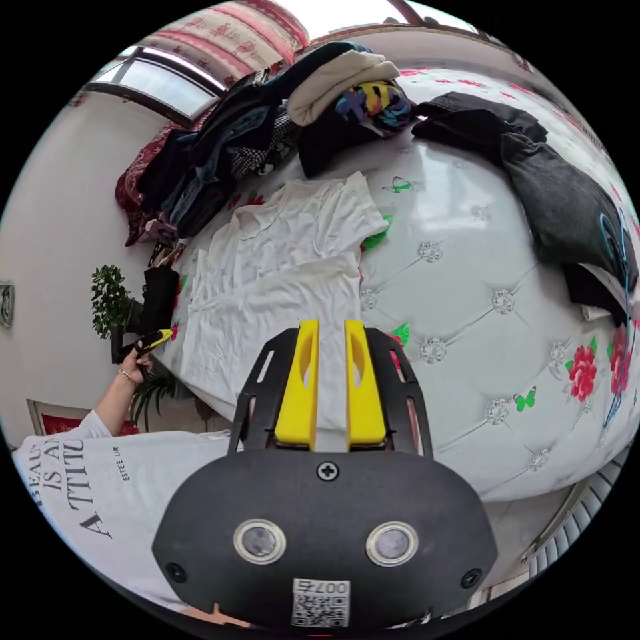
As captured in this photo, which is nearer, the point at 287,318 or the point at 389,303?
the point at 389,303

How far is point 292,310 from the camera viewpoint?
332mm

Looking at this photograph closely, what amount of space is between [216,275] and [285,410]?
0.570 m

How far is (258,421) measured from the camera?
64 millimetres

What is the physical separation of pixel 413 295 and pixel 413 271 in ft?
0.123

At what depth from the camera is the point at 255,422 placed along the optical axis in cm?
6.3

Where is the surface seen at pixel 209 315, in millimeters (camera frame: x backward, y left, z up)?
(-484, 311, 31)

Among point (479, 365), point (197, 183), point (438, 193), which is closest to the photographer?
point (479, 365)

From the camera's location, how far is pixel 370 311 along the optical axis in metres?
0.263

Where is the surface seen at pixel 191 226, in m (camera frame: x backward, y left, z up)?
(-0.708, 0.611, 0.480)

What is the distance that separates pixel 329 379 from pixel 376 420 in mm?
217

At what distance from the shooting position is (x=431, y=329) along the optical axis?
0.217m

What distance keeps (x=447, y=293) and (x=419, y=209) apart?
0.155 metres

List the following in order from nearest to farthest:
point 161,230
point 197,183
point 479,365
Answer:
point 479,365 < point 197,183 < point 161,230

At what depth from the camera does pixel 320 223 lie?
336 millimetres

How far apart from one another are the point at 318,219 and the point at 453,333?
1.046 feet

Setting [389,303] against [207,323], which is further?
[207,323]

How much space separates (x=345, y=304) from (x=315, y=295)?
0.187 ft

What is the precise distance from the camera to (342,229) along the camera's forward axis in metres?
0.302

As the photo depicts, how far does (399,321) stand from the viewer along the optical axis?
0.240 meters

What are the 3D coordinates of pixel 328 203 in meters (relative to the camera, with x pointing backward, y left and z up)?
(-0.347, -0.023, 0.259)

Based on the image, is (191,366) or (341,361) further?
(191,366)

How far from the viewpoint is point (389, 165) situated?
0.293 metres
